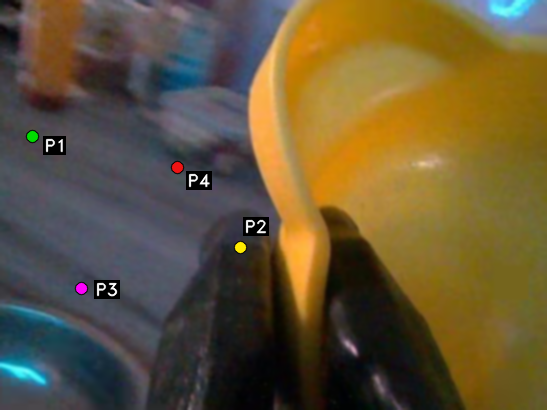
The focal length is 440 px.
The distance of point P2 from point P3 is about 8.5 inches.
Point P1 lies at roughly 15.8 inches from the camera.
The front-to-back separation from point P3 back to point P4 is 7.7 inches.
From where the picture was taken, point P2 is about 2.7 inches away.
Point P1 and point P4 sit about 5.5 inches from each other.
